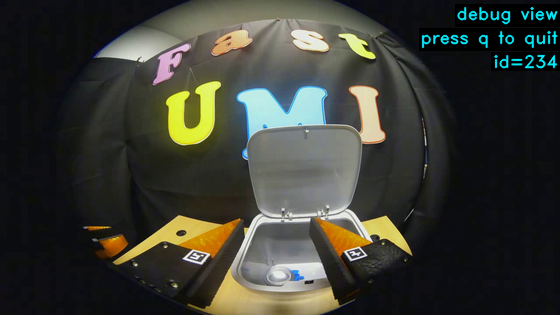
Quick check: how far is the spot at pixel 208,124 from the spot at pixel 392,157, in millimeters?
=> about 853 mm
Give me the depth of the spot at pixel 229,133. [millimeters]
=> about 498 mm
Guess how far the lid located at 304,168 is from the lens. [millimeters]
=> about 236 mm
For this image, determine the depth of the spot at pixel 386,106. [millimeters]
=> about 466 mm
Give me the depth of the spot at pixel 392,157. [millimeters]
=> about 519 mm
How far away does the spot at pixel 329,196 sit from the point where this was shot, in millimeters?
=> about 253 mm
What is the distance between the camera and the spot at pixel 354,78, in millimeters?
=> about 446 mm
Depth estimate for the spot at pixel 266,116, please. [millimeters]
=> about 479 mm
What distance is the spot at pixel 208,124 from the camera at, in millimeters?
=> about 487 mm
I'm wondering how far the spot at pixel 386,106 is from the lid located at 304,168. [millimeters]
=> about 615 mm
